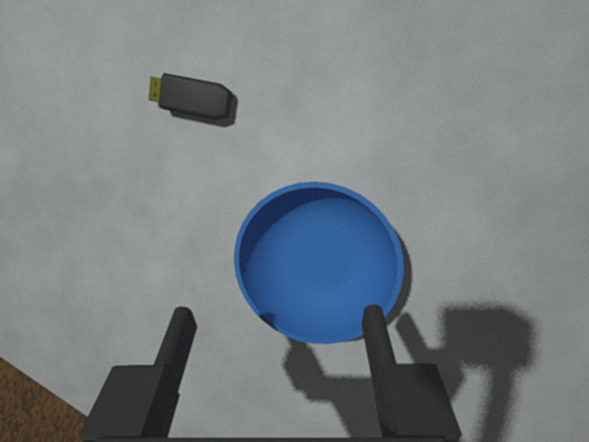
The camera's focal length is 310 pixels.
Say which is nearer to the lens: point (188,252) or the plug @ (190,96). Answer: The plug @ (190,96).
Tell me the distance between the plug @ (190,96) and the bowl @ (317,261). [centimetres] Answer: 12.3 centimetres.
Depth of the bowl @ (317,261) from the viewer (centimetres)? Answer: 18.9 centimetres.
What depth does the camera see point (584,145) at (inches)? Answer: 6.0 inches.
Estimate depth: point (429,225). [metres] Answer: 0.176 metres.
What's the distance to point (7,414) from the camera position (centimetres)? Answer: 164.8 centimetres.
